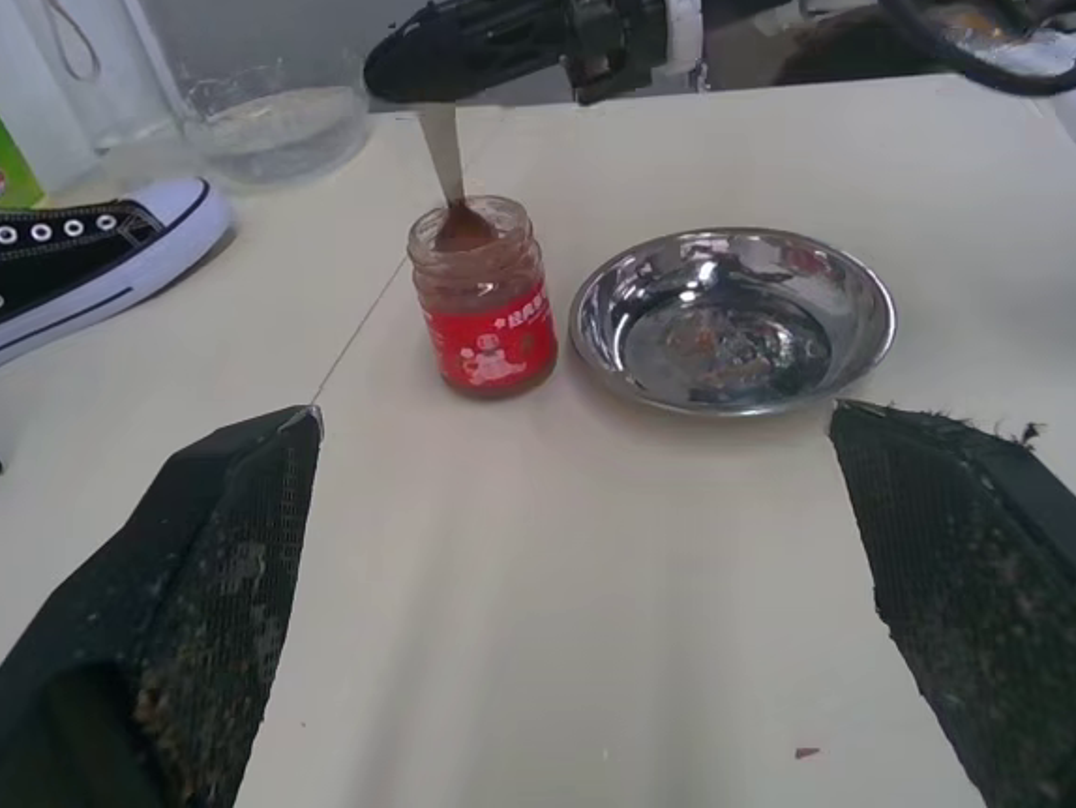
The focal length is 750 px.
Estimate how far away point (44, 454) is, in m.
0.369
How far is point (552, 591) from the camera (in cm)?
26.1
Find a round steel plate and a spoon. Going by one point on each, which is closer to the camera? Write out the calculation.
Round steel plate: at (741, 315), depth ~ 35.5 cm
Spoon: at (447, 169), depth ~ 30.2 cm
Comparison: 30.2 < 35.5
Answer: spoon
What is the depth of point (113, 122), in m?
0.607
